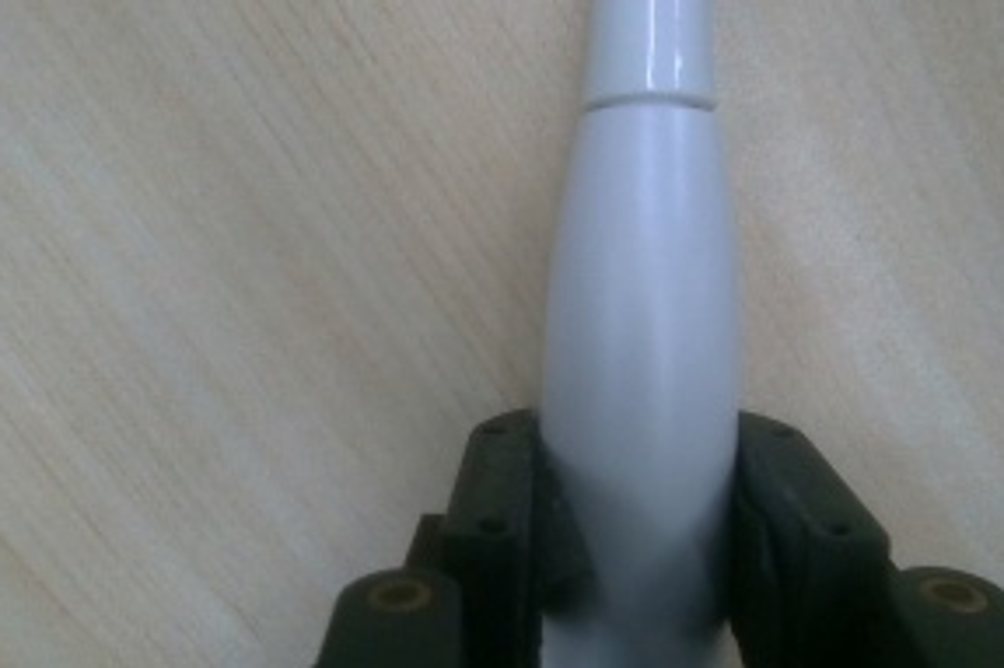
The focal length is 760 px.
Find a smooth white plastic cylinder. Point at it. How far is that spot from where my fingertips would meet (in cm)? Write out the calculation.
Where the fingertips would meet: pixel (618, 463), depth ≈ 11.2 cm
Smooth white plastic cylinder: pixel (638, 403), depth ≈ 7.8 cm
Ahead = object depth − fingertip depth = 7.8 − 11.2 = -3.4 cm
Right of the fingertips ≈ -0.1 cm
Down from the fingertips ≈ -0.8 cm
Straight-line distance = √(ahead² + right² + down²) = √((-3.4)² + (-0.1)² + (-0.8)²) = 3.5 cm
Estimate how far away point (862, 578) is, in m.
0.070
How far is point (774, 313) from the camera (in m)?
0.108
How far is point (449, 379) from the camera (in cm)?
11.0
